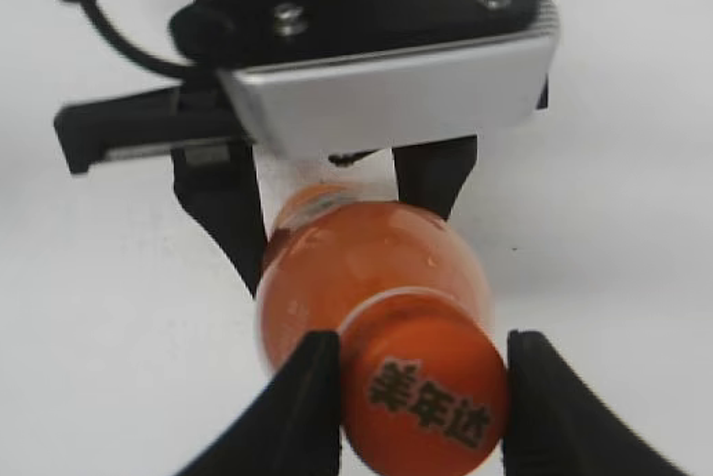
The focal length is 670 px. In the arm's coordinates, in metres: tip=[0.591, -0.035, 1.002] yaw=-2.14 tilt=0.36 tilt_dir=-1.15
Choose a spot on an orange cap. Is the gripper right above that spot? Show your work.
Orange cap: at (426, 404)
Going straight down, the gripper lands at: (425, 387)
Offset right in the picture ≈ -0.002 m
Offset up in the picture ≈ 0.002 m
Picture right, in the arm's axes = (cos(yaw), sin(yaw)) = (cos(-2.14), sin(-2.14)) = (-0.539, -0.842)
Picture up, in the arm's axes = (-sin(yaw), cos(yaw)) = (0.842, -0.539)
Move = offset right × picture right + offset up × picture up = -0.002 × (-0.539, -0.842) + 0.002 × (0.842, -0.539) = (0.003, 0.001) m
Target = tip + move = (0.591, -0.035) + (0.003, 0.001) = (0.594, -0.034) m
Length of the move = √(0.003² + 0.001²) = 0.003 m
Lined up (within 0.02 m)? 0.003 < 0.02, so yes
